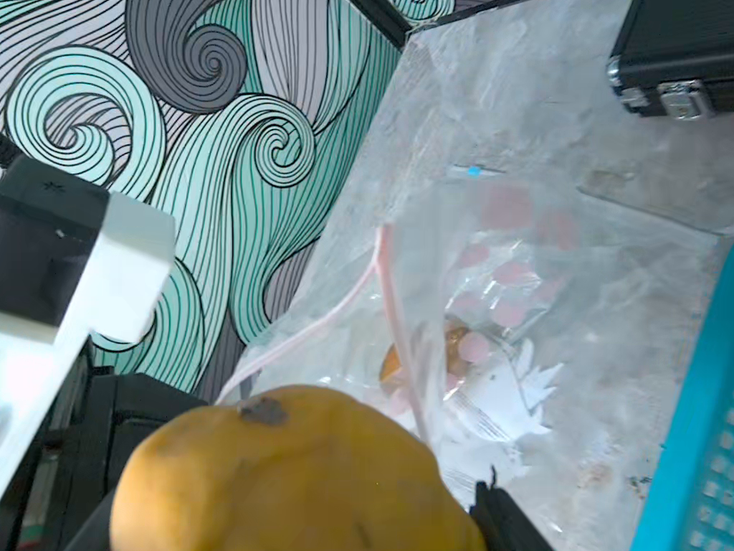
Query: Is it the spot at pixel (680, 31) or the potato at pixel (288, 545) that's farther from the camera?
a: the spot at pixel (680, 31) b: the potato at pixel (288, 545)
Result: a
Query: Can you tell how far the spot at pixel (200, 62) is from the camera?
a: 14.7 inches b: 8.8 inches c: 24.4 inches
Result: c
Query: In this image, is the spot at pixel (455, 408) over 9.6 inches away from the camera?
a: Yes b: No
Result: a
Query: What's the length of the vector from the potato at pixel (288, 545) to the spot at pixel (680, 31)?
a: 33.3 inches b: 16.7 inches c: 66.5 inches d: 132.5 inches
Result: b
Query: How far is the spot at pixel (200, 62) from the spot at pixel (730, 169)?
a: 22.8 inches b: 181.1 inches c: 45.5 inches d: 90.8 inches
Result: a
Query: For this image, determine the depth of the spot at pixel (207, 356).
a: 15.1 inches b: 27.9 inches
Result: b
